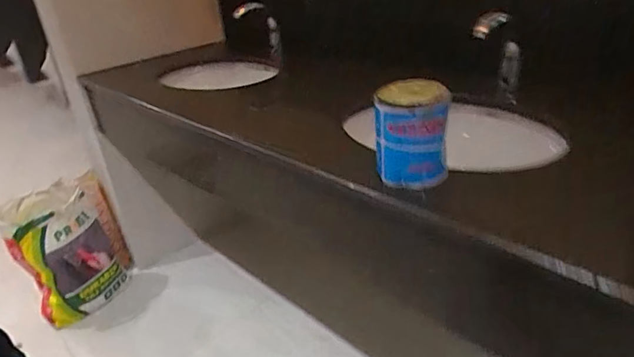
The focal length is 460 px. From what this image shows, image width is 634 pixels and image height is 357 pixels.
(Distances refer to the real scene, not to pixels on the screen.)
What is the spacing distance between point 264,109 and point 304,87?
0.158 m

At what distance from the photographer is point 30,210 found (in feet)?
4.911

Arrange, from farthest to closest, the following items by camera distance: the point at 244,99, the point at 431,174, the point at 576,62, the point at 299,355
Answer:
the point at 244,99, the point at 299,355, the point at 576,62, the point at 431,174

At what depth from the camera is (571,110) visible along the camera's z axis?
1.046 metres

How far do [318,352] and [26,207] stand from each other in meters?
1.062

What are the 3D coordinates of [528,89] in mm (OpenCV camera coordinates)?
(481, -203, 1047)

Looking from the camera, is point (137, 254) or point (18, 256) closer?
point (18, 256)

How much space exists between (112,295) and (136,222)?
0.343m

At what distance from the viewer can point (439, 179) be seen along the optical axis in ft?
2.222

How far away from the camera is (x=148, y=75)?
4.473ft

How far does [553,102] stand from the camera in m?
1.066

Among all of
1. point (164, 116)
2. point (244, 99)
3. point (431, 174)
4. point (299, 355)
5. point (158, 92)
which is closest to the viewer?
point (431, 174)

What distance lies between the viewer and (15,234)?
1.502m

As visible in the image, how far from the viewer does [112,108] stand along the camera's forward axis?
132.2 centimetres

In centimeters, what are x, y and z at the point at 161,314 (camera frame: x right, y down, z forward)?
(-59.8, 52.3, 176.7)

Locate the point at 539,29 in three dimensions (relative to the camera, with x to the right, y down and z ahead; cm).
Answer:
(42.7, -28.5, 88.3)

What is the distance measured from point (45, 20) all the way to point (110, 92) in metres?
0.474

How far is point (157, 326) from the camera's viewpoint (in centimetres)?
173.7

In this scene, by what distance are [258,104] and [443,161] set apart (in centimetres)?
105.5

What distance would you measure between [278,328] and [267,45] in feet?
3.190

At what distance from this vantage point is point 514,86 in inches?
40.05

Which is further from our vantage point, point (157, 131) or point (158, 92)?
point (158, 92)

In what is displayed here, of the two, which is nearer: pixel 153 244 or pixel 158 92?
pixel 158 92
